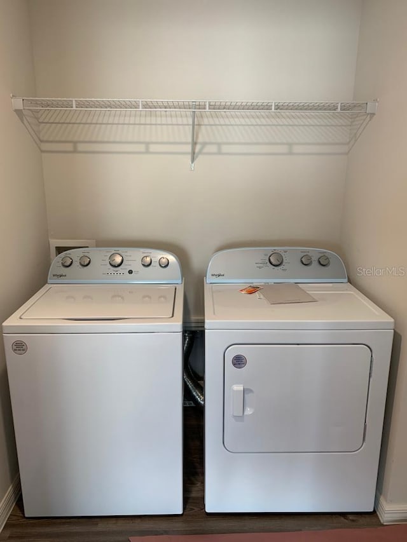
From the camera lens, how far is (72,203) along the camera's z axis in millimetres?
2170

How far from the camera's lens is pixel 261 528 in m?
1.68

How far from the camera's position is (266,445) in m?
1.63

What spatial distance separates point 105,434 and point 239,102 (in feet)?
5.33

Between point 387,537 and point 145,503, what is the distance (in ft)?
3.14

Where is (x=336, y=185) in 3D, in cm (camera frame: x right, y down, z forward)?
(71, -45, 219)

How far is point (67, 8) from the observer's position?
1948 millimetres

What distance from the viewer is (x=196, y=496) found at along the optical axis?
1.82 meters

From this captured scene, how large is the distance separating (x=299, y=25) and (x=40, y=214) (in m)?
1.58

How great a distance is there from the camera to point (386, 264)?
5.50 ft

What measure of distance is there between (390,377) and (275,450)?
0.55 m

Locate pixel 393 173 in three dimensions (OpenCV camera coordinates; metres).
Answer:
(0.75, -0.39, 1.63)

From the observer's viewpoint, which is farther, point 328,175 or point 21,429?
point 328,175

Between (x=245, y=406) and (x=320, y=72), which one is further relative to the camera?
(x=320, y=72)

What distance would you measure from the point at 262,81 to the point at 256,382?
1.45m

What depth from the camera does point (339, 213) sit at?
2.22 meters

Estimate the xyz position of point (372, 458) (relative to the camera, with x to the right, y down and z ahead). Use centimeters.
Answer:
(68, 76, 166)

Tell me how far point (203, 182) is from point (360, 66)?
935 mm

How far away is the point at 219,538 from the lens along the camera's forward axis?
1.61 m

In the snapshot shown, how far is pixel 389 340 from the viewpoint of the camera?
1.53m

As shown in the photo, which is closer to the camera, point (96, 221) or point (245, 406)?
point (245, 406)
